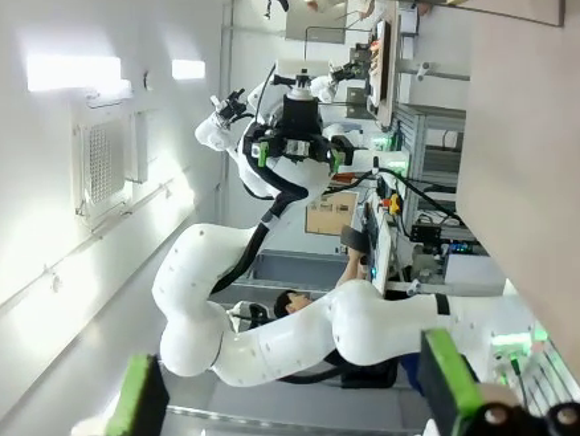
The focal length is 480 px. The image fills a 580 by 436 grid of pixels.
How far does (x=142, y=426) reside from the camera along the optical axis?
0.348ft

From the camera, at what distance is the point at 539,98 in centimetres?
61.2

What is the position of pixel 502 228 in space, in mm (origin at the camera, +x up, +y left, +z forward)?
(-19, -353, 748)

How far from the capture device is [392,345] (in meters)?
0.82

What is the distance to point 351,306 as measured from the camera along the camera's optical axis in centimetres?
85.3

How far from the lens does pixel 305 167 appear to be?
2.174ft

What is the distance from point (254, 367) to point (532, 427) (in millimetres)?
844

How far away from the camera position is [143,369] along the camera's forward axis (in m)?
0.12

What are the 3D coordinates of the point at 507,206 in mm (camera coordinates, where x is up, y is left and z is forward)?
(18, -355, 733)

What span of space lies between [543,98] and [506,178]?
171 millimetres

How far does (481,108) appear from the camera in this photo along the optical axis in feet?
2.82

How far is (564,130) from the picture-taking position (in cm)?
54.0

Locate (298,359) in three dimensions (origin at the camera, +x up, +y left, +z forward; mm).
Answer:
(-273, -18, 903)

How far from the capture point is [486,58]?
825 millimetres
